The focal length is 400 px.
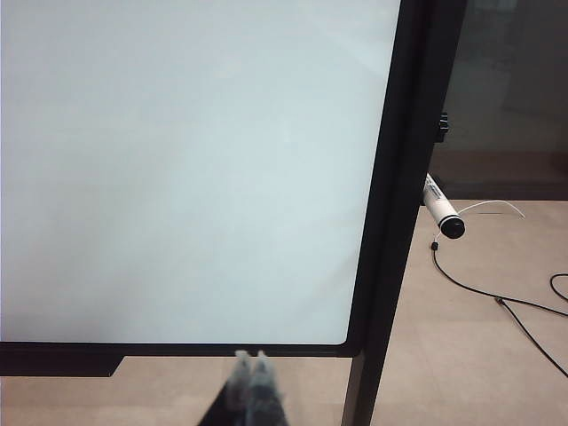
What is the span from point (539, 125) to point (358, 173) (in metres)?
2.048

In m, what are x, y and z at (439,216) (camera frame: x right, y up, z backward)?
(0.104, -0.004, -0.280)

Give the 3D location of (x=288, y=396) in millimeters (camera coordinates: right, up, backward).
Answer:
(0, -502, -1103)

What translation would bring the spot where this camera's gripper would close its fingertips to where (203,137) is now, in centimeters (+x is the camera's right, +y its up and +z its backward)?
(-5.4, 9.2, -20.1)

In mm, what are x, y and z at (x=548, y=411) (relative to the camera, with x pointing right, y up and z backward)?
(704, -541, -1090)

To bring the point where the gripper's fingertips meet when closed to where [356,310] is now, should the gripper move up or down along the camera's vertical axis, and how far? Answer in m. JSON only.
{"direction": "down", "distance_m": 0.054}

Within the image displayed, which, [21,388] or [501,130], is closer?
[21,388]

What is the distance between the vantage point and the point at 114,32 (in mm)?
263

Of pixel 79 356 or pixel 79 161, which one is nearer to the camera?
pixel 79 161

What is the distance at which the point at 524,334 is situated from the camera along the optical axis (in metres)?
1.344

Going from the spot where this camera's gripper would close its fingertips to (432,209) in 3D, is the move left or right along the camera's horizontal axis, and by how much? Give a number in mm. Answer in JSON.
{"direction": "right", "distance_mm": 113}

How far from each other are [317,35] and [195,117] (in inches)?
3.98

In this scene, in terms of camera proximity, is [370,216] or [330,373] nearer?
[370,216]

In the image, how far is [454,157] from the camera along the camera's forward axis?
6.589 ft

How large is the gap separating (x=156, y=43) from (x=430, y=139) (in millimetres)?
196

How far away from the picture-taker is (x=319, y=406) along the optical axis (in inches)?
42.52

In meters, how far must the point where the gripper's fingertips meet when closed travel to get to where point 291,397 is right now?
1.108

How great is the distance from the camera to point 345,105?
0.286 metres

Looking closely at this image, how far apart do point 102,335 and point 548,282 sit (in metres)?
1.712

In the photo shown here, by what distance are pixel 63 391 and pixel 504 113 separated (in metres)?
2.047

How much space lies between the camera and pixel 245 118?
0.954 feet

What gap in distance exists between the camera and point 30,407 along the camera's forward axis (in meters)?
0.995

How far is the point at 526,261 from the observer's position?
1717 mm

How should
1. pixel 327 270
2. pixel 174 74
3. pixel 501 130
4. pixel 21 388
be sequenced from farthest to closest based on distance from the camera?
1. pixel 501 130
2. pixel 21 388
3. pixel 327 270
4. pixel 174 74

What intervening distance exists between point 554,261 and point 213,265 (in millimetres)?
1828

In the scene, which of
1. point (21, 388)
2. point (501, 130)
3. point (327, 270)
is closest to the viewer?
point (327, 270)

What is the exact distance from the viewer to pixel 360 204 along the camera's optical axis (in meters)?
0.324
